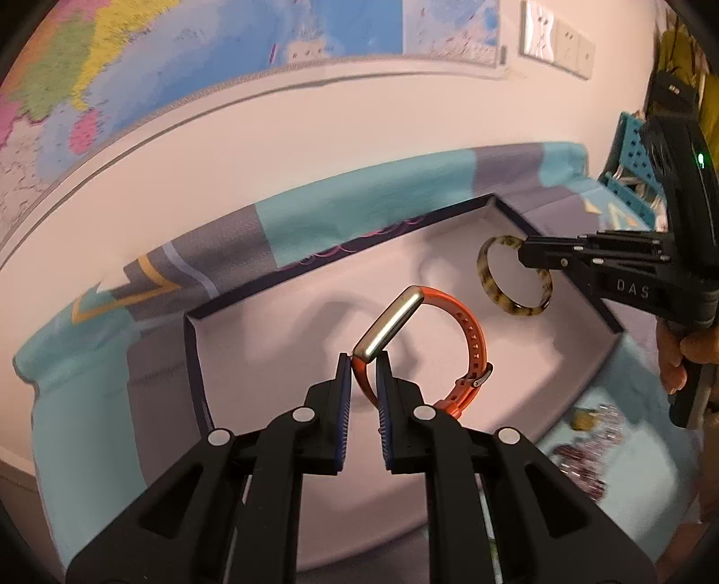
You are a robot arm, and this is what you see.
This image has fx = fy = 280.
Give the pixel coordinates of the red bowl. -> I don't see the red bowl anywhere in the frame.
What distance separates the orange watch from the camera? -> 13cm.
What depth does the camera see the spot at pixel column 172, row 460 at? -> 13cm.
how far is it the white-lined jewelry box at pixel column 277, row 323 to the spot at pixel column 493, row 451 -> 17cm.
